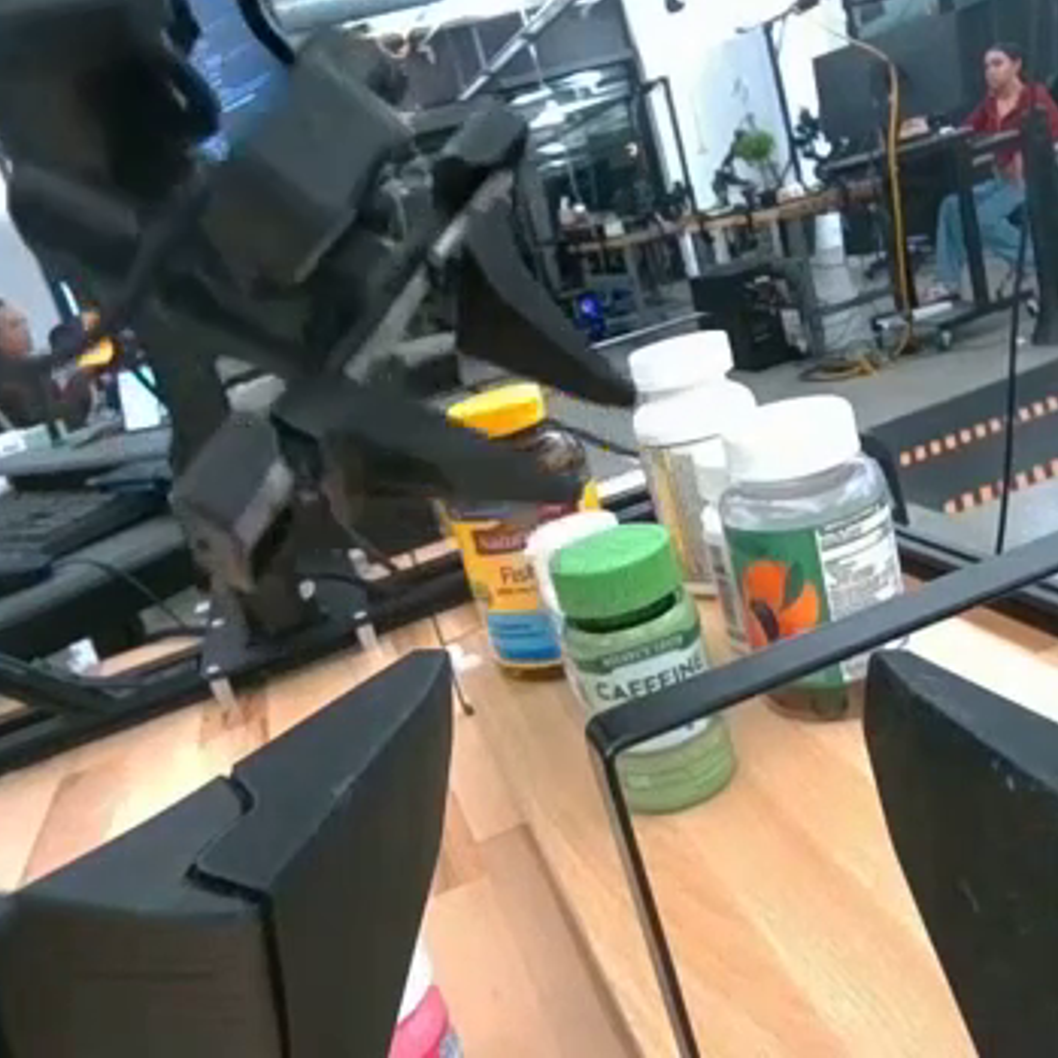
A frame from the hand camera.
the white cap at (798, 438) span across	4.8 cm.
